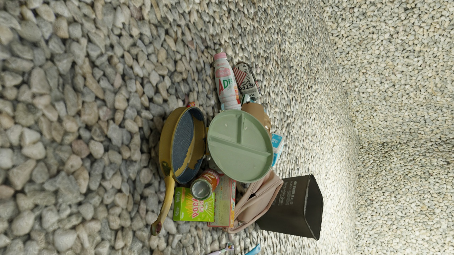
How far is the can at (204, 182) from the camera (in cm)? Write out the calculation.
Edges: (215, 170), (194, 198)
Actual span ≈ 9.3 cm
Span in pixels = √((215 − 194)² + (198 − 170)²) = 35 px
Focal length ≈ 330 px
Depth = focal length × actual span ÷ span in pixels = 330 × 9.3 ÷ 35 = 87.7 cm
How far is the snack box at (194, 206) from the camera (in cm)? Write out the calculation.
Edges: (173, 205), (214, 205)
Actual span ≈ 11.3 cm
Span in pixels = 214 − 173 = 41 px
Depth = focal length × actual span ÷ span in pixels = 330 × 11.3 ÷ 41 = 91.0 cm
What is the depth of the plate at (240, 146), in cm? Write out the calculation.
Edges: (239, 109), (239, 181)
Actual span ≈ 21.3 cm
Span in pixels = 181 − 109 = 72 px
Depth = focal length × actual span ÷ span in pixels = 330 × 21.3 ÷ 72 = 97.6 cm
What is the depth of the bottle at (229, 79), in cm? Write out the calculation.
Edges: (217, 49), (232, 109)
Actual span ≈ 20.5 cm
Span in pixels = √((232 − 217)² + (109 − 49)²) = 62 px
Depth = focal length × actual span ÷ span in pixels = 330 × 20.5 ÷ 62 = 109.1 cm
